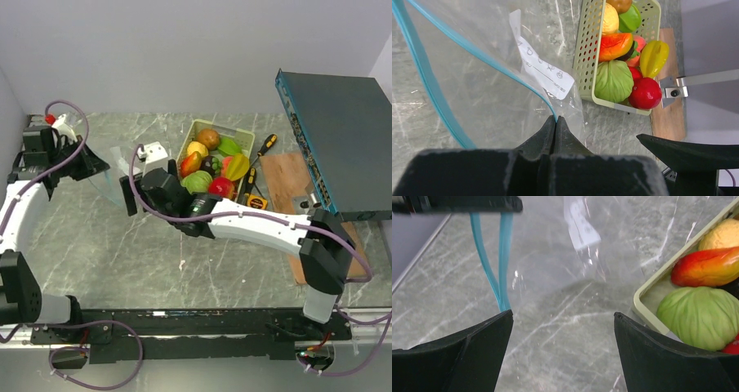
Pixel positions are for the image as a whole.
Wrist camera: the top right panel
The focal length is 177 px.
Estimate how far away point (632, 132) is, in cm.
53.0
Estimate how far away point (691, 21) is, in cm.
71.7
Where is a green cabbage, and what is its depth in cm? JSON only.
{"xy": [612, 79], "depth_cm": 35.3}
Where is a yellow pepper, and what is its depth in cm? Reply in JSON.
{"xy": [653, 56], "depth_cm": 40.3}
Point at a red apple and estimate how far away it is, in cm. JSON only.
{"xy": [646, 93], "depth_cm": 37.4}
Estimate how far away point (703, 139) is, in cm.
75.4
